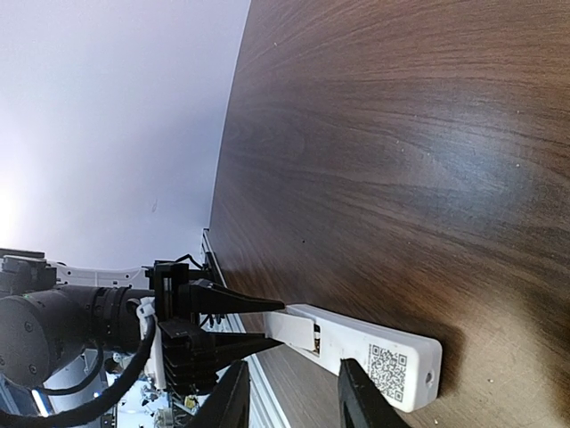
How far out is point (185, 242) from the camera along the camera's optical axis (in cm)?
76.9

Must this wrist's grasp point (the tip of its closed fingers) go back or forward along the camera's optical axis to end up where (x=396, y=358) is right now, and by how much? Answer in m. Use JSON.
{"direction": "forward", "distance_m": 0.035}

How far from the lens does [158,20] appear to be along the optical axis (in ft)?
1.90

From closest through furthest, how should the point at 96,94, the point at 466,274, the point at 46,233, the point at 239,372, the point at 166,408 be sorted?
the point at 239,372, the point at 466,274, the point at 96,94, the point at 46,233, the point at 166,408

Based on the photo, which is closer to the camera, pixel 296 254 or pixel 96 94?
pixel 296 254

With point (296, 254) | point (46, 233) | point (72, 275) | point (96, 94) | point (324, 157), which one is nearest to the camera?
point (324, 157)

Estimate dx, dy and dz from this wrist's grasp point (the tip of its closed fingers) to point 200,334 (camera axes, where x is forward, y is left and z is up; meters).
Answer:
(0.046, 0.046, -0.007)

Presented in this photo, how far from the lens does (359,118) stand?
207 millimetres

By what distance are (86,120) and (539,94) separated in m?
0.79

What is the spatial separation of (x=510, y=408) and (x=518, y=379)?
0.048 feet

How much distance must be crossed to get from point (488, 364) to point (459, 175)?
0.09 m

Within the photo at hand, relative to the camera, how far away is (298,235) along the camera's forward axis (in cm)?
28.1

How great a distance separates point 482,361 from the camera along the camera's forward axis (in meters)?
0.10

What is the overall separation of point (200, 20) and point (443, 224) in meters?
0.73

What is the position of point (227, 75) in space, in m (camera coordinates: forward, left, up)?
(0.663, 0.148, 0.327)

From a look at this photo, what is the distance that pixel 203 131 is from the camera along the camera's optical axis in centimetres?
68.8

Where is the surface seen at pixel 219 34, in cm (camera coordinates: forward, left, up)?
(63.3, 16.9, 43.0)

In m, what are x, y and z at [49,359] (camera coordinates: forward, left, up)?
(0.121, 0.138, -0.085)

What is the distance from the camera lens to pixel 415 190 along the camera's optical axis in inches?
6.15

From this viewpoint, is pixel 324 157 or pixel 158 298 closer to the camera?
pixel 158 298

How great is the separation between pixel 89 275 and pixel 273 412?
0.37m

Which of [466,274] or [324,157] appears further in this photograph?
[324,157]

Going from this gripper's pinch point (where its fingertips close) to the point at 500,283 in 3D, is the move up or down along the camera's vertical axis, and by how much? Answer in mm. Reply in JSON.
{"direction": "up", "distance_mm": 24}

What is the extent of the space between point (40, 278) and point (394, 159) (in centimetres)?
29.4

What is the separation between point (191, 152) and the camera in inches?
27.41

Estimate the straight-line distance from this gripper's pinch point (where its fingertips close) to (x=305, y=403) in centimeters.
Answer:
19.2

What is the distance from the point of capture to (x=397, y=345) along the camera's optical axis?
0.13m
